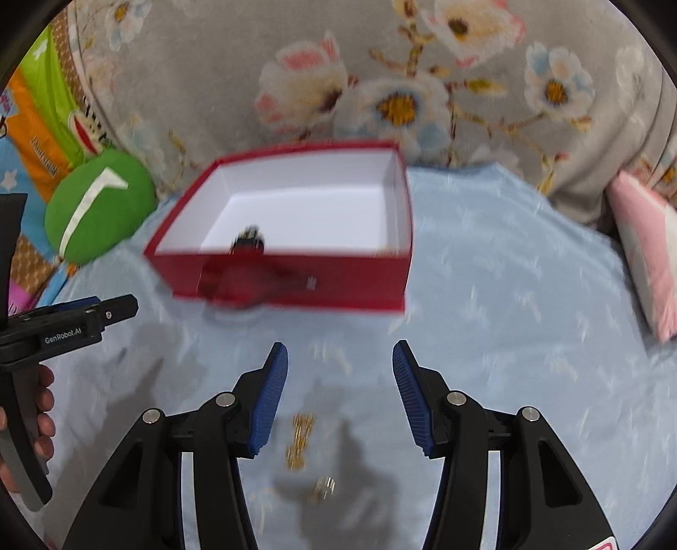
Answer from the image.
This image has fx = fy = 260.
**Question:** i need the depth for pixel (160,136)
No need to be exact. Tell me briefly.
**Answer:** Depth: 43 centimeters.

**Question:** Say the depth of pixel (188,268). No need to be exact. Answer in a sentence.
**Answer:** The camera is 28 centimeters from pixel (188,268).

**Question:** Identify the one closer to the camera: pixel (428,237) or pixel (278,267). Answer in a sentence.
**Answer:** That would be pixel (278,267).

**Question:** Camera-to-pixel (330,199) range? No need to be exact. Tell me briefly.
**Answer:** 42 centimeters or so.

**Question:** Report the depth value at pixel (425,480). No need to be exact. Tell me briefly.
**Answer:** 16 centimeters.

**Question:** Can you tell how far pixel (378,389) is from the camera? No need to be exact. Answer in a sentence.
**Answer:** I'd estimate 23 centimeters.

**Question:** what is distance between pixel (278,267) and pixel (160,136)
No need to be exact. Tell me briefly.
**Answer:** About 51 centimeters apart.

